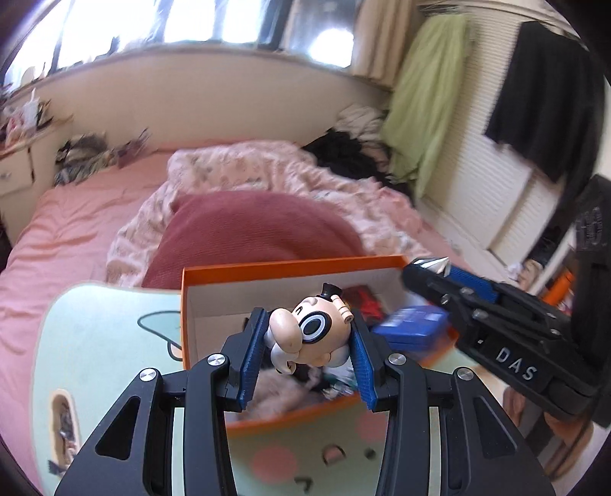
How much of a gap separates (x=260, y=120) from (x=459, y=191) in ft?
3.497

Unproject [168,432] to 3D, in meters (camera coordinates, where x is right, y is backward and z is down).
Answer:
(-0.043, -0.049, 0.056)

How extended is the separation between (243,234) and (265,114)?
1.074 meters

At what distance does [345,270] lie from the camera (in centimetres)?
23.4

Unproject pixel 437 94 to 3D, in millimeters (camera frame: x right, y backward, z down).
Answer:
(620, -763, -748)

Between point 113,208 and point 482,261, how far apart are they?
4.887 feet

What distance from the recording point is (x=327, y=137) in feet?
3.621

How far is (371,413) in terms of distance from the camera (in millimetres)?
170

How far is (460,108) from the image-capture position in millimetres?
779

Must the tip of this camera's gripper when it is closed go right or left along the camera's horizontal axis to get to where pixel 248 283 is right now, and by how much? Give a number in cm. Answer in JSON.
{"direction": "left", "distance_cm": 4.7}

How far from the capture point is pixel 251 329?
0.307 ft

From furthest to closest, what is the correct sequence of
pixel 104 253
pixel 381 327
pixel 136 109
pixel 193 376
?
pixel 136 109
pixel 104 253
pixel 381 327
pixel 193 376

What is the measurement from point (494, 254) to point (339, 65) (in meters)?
1.282

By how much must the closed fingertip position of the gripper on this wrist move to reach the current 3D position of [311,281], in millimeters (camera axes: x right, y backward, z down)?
(8, -92, -11)

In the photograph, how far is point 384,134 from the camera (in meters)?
1.052

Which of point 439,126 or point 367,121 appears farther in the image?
point 367,121

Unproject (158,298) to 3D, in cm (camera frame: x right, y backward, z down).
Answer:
(-15.5, -21.3, 4.5)

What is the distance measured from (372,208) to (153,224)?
59.2 cm

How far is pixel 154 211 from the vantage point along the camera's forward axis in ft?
1.638

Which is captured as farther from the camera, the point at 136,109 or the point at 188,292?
the point at 136,109

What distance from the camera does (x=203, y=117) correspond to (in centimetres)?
95.7

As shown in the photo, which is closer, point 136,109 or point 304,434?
point 304,434

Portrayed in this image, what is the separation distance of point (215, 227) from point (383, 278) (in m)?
0.215

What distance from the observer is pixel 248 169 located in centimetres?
58.5

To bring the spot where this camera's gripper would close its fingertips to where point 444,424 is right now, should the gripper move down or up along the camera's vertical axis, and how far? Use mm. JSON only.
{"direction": "down", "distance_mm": 20}

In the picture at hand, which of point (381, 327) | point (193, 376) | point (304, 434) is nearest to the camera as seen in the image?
point (193, 376)

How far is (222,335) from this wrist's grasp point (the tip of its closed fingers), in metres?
0.107
